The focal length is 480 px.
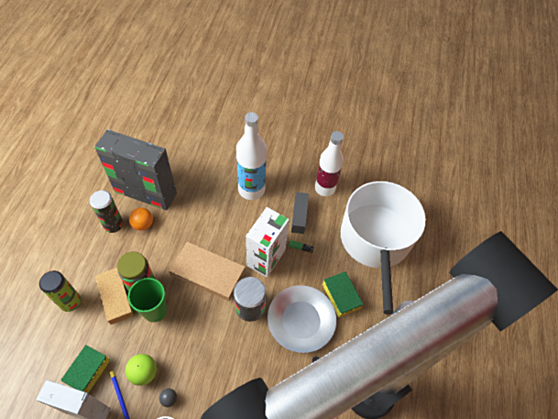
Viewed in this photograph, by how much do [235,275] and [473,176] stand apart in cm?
76.8

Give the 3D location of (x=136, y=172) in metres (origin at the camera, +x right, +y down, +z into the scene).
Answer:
(-0.358, -0.092, 1.212)

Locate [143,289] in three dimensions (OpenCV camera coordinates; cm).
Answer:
(-31.9, 18.8, 113.5)

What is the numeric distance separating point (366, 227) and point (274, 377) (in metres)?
0.471

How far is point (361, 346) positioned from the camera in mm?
547

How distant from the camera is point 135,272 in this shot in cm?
109.3

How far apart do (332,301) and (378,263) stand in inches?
6.26

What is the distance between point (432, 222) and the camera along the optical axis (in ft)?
4.435

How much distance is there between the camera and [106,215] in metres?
1.209

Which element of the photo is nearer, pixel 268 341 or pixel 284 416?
pixel 284 416

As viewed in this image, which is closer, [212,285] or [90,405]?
[90,405]

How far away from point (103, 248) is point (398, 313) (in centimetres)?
91.5

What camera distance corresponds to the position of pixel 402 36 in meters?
1.747

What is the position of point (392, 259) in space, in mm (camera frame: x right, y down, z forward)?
(288, 125, 1225)

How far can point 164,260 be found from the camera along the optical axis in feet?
4.115

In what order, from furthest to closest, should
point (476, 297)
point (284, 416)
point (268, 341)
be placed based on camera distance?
point (268, 341) > point (476, 297) > point (284, 416)

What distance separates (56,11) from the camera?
5.676 ft

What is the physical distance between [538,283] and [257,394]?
0.339m

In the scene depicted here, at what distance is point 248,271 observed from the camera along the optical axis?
4.099 feet

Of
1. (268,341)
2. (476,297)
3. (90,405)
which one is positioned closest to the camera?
(476,297)

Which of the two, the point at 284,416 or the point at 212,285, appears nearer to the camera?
the point at 284,416

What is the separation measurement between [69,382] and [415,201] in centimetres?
92.8

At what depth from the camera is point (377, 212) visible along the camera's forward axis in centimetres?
135.5
